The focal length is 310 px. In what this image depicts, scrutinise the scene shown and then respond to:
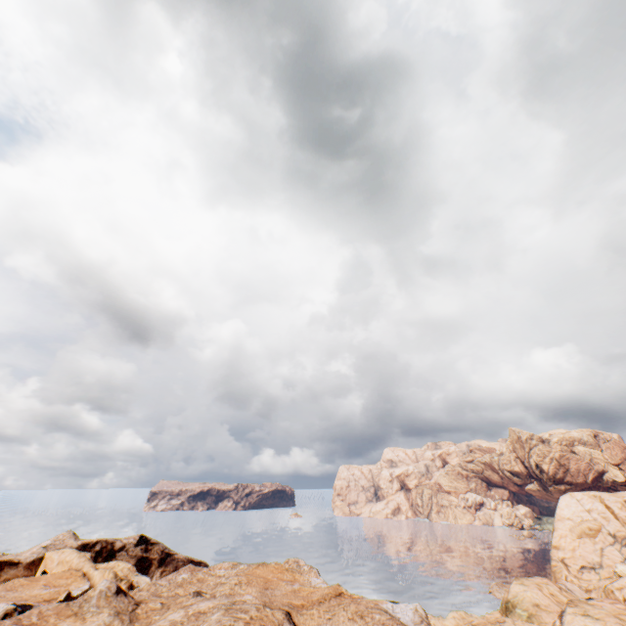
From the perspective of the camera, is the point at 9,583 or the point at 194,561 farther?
the point at 194,561

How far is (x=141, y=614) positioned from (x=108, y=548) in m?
46.0

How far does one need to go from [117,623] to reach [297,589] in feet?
60.2

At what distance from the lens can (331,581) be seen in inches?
2906

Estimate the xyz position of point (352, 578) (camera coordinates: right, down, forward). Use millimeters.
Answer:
(9627, 64534, 76062)

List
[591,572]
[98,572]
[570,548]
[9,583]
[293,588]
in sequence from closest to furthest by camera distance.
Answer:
[293,588]
[9,583]
[98,572]
[591,572]
[570,548]

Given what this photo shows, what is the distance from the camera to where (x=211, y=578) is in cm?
4266

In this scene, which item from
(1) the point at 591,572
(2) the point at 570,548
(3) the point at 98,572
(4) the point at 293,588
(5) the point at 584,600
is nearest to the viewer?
(5) the point at 584,600

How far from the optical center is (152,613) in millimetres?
31688

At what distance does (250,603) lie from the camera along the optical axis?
28.6 metres

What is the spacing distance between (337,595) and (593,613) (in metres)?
23.2

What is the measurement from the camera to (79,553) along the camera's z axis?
55312 millimetres

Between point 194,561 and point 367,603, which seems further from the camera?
point 194,561

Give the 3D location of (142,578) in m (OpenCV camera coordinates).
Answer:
(-30.13, 46.88, 55.25)

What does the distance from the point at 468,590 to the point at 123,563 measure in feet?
236

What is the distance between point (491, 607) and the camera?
60.8m

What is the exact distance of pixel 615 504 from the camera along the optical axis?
7044cm

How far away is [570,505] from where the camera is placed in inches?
3061

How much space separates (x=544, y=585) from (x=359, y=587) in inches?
1633

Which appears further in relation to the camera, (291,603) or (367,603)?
(291,603)

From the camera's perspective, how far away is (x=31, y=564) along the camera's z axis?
54.5m

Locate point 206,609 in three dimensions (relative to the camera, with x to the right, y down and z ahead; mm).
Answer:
(-10267, 28720, 30281)

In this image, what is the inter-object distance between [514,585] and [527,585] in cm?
183
